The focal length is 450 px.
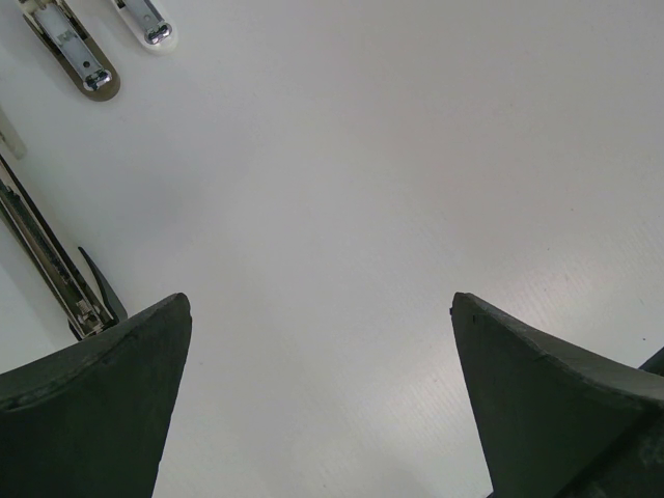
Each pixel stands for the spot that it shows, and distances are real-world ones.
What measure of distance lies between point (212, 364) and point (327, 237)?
0.393ft

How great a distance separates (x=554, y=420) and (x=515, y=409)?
1.8 cm

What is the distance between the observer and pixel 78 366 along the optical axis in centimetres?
8.6

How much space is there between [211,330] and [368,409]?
126mm

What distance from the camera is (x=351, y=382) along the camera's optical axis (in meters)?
0.32

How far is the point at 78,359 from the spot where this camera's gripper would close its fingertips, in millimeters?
77

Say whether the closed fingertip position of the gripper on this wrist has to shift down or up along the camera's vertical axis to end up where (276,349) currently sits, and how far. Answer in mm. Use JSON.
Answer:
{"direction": "down", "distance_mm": 52}

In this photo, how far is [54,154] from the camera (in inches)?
11.78

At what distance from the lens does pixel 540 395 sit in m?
0.09

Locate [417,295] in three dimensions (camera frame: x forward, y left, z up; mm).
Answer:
(331, -63, -34)

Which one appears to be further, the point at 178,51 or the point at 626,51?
the point at 626,51

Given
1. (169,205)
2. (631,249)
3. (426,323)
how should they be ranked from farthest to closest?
(631,249)
(426,323)
(169,205)

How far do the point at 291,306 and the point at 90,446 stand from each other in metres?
0.23

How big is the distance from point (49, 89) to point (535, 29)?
1.194ft

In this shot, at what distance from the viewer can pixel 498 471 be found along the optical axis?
0.11 metres

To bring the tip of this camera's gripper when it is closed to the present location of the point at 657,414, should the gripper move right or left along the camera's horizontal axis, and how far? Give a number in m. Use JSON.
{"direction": "right", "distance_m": 0.046}

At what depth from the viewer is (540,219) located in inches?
13.69

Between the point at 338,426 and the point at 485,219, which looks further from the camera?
the point at 485,219

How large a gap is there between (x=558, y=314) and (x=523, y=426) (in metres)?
0.28

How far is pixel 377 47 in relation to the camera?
0.34 metres

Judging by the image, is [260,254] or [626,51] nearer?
[260,254]

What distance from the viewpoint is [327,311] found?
0.32 metres

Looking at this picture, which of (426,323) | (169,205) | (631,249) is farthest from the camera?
(631,249)

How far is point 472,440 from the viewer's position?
33.1cm

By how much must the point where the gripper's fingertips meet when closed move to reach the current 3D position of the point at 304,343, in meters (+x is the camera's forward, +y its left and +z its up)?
(0.168, 0.016, -0.049)

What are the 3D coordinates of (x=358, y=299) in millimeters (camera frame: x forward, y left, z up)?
(324, -19, -36)

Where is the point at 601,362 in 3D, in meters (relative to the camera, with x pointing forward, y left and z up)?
(0.089, -0.054, -0.023)
